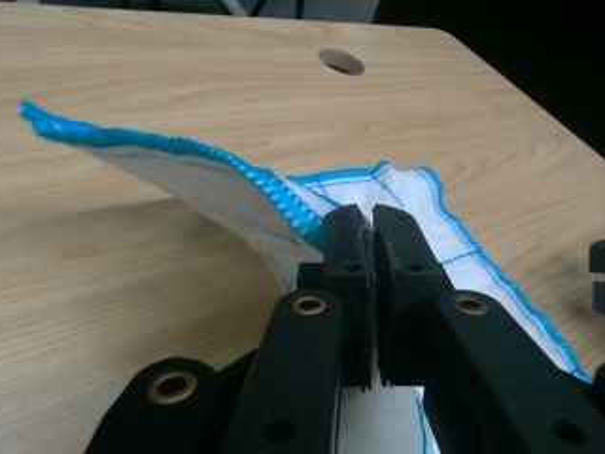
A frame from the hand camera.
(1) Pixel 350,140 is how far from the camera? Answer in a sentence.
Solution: The camera sees pixel 350,140 at a depth of 0.332 m.
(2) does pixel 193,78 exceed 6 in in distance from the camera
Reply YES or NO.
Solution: YES.
